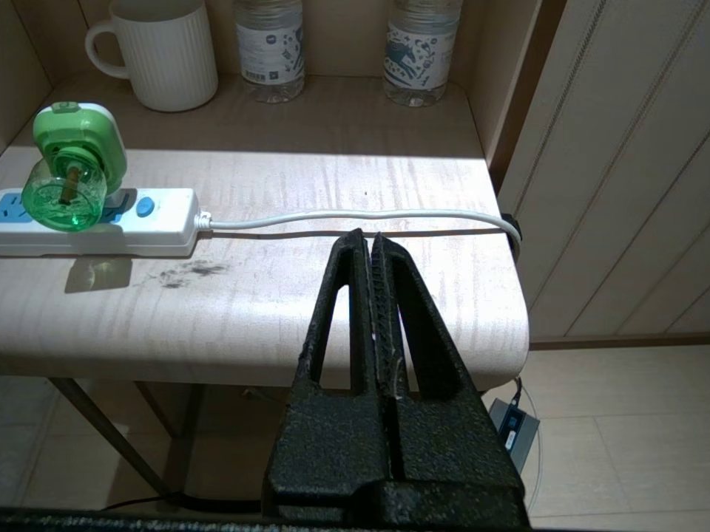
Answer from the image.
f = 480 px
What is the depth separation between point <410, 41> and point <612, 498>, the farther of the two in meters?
0.577 metres
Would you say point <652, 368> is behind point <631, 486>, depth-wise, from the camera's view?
Yes
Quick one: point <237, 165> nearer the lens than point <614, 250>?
Yes
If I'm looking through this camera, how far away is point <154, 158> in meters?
0.463 metres
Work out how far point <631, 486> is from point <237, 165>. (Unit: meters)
1.100 metres
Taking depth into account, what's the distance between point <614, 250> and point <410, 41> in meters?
0.548 metres
